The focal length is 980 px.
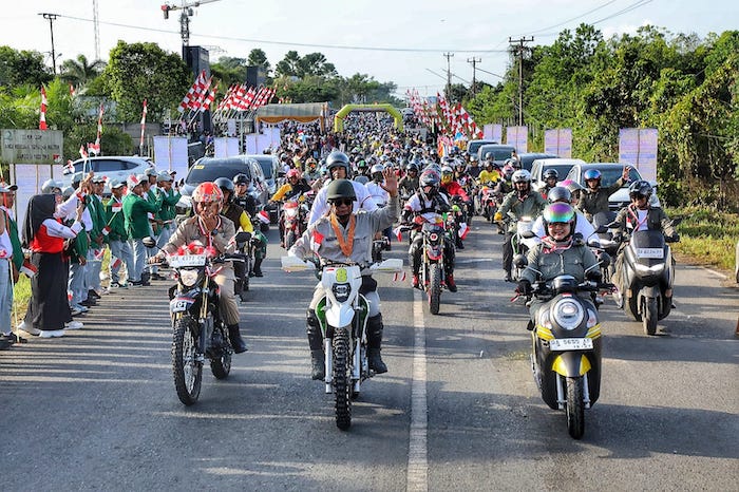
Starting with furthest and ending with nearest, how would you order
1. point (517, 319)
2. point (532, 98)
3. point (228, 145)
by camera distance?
point (532, 98) → point (228, 145) → point (517, 319)

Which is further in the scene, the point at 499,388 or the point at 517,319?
the point at 517,319

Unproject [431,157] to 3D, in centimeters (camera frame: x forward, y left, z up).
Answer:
(3841, -243, 347)

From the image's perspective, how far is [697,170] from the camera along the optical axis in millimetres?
24906

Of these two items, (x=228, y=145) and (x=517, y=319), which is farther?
(x=228, y=145)

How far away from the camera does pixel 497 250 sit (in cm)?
1941

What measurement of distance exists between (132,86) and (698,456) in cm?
5041

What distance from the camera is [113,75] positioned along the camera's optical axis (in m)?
53.6

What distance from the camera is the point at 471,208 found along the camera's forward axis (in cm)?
2556

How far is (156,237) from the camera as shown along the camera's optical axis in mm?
17047

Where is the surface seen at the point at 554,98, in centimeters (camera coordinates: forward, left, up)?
(4459, -846, 672)

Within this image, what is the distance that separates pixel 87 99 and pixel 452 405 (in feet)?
126

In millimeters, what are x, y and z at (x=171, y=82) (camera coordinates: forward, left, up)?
(54406, 11024, 9084)

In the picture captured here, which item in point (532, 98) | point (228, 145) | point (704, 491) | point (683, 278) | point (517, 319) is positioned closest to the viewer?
point (704, 491)

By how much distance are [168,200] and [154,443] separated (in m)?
10.3

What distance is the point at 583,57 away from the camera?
140 ft

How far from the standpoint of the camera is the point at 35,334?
11.3 meters

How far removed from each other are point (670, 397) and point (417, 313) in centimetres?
467

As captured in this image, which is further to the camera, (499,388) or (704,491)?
(499,388)

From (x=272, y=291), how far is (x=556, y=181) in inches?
188

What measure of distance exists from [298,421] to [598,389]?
2271 millimetres

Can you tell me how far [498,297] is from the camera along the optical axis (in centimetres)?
1363

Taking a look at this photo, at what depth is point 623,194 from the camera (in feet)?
65.2
